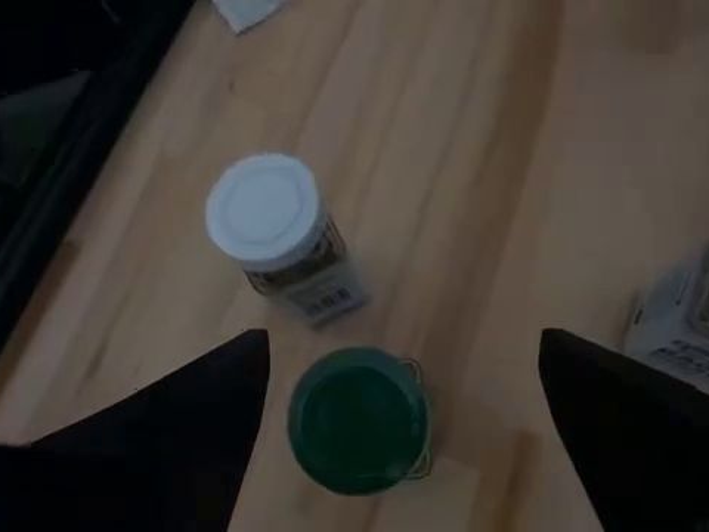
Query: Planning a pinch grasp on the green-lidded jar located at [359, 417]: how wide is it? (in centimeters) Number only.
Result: 4.4
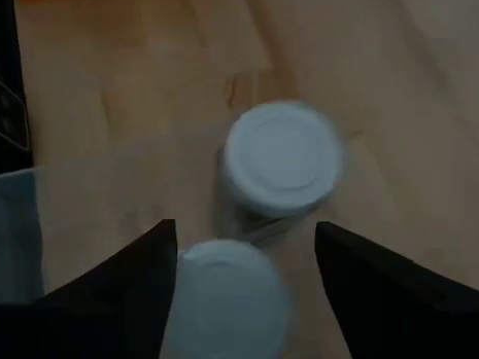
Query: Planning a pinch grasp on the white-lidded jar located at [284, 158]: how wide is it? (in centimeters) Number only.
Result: 4.5
